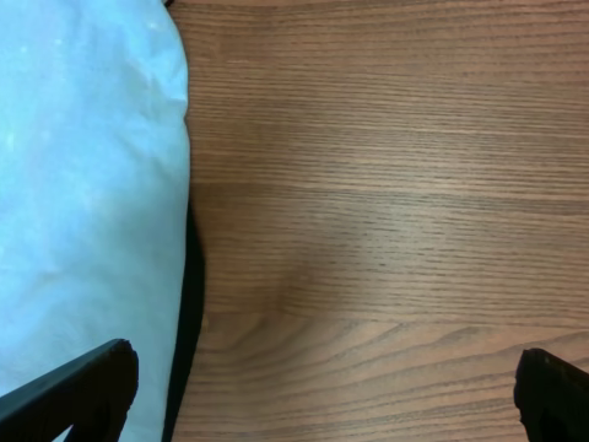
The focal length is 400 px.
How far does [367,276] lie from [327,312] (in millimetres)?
37

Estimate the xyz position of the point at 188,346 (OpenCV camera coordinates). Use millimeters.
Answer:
(-71, 84, 274)

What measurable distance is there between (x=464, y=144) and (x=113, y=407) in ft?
0.836

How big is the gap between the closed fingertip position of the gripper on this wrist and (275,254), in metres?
0.181

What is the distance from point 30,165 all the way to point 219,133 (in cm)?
11.5

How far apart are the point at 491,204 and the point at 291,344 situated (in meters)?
0.169

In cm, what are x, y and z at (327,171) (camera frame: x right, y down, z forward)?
(2.3, -3.4, 27.2)

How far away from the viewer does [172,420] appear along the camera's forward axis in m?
0.277

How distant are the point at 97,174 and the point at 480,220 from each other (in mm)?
249

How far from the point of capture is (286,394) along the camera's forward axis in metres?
0.276

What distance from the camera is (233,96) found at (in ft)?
0.899

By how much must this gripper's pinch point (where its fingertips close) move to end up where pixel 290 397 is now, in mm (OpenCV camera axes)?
(-10, 88, 181)

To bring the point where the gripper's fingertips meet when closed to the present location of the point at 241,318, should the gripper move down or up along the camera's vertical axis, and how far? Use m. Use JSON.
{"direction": "down", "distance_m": 0.033}

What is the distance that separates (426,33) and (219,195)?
181mm

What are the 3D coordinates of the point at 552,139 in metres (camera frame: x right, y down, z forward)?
(0.181, -0.057, 0.264)

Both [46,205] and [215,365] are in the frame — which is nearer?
[46,205]

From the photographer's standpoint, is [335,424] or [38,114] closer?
[38,114]

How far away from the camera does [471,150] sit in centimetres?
26.7

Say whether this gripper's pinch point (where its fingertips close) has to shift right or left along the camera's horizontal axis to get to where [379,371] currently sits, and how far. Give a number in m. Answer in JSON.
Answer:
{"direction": "right", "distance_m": 0.052}

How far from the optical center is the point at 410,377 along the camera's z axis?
0.272m

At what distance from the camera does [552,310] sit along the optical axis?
0.266 meters

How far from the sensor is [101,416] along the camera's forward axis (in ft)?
0.283

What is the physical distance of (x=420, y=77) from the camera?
0.878 feet

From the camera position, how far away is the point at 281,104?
27.3 cm
